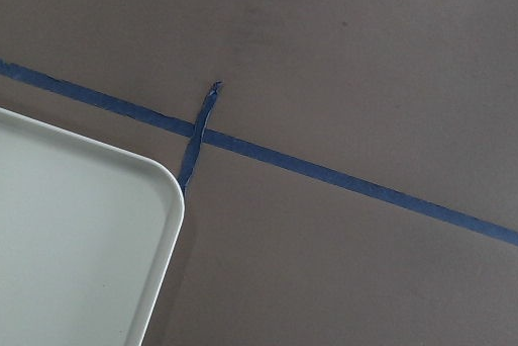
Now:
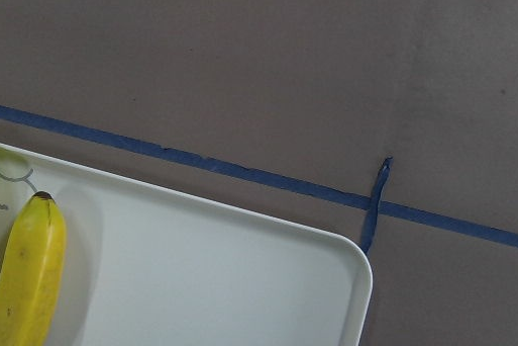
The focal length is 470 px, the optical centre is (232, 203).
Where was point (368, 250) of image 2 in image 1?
[187, 180]
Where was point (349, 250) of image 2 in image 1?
[164, 178]
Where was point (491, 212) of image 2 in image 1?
[321, 150]
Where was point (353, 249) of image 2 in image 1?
[167, 177]
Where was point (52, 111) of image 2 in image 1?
out of view
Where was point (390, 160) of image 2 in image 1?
[219, 85]
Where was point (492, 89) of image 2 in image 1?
[333, 20]
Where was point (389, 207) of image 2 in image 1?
[213, 136]
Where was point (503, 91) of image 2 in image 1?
[345, 23]
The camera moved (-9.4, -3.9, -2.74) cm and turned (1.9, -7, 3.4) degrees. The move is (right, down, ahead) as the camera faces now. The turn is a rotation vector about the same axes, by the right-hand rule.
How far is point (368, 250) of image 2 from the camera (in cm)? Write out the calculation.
Match in image 1: (187, 180)
Lens distortion: small
With the camera's turn undone = (187, 180) rotated by (-1.9, 7, -3.4) degrees = (244, 197)
Shift in x = 244 - 368 = -124 px
Pixels from centre = 244 - 232 = 12 px
Depth = (focal length * move right - pixels from centre * move ahead) / shift = (470 * (-9.4) - 12 * (-2.74)) / (-124) = (-4418 - (-32.88)) / (-124) = -4385.12 / (-124) = 35.4 cm
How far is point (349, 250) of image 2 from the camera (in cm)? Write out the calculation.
Match in image 1: (164, 178)
Lens distortion: small
With the camera's turn undone = (164, 178) rotated by (-1.9, 7, -3.4) degrees = (221, 196)
Shift in x = 221 - 349 = -128 px
Pixels from centre = 221 - 232 = -11 px
Depth = (focal length * move right - pixels from centre * move ahead) / shift = (470 * (-9.4) - (-11) * (-2.74)) / (-128) = (-4418 - 30.14) / (-128) = -4448.14 / (-128) = 34.8 cm
